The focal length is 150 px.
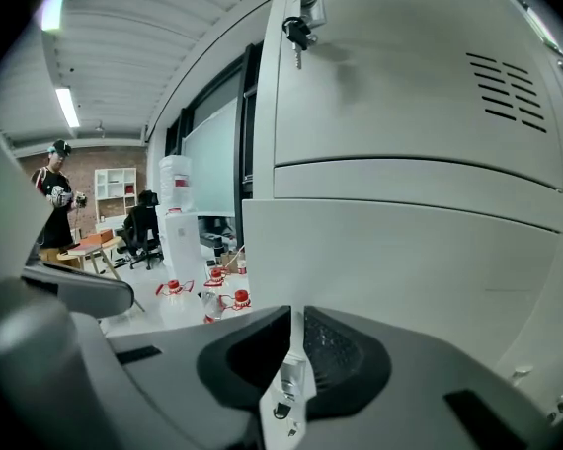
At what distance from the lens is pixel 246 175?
3.899ft

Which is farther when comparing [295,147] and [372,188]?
[295,147]

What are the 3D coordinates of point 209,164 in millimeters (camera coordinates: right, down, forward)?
(-829, -698, 1596)

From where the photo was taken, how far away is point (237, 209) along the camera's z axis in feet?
4.060

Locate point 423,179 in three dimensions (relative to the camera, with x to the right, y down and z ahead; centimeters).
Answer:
(8.4, -2.9, 6.5)

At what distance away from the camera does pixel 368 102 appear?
0.076m

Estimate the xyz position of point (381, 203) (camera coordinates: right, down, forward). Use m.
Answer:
(0.064, -0.014, 0.083)

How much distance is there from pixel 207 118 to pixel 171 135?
1.715 meters

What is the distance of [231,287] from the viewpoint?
0.818 meters

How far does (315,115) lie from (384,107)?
0.052 m

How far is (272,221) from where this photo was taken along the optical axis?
136mm

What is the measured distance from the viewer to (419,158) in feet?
0.212

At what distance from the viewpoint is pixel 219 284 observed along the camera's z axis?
78.8cm

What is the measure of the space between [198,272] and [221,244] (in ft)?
1.091

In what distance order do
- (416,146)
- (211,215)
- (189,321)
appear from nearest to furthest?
(416,146) → (189,321) → (211,215)

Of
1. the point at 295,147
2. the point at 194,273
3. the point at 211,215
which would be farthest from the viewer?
the point at 211,215

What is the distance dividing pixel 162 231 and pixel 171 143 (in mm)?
2527

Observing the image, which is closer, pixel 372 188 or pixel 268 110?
pixel 372 188

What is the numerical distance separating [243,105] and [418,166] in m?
1.471

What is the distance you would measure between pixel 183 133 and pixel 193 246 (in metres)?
2.085

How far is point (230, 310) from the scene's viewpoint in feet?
2.000

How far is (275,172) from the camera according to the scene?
0.133m

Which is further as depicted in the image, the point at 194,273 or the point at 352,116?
the point at 194,273
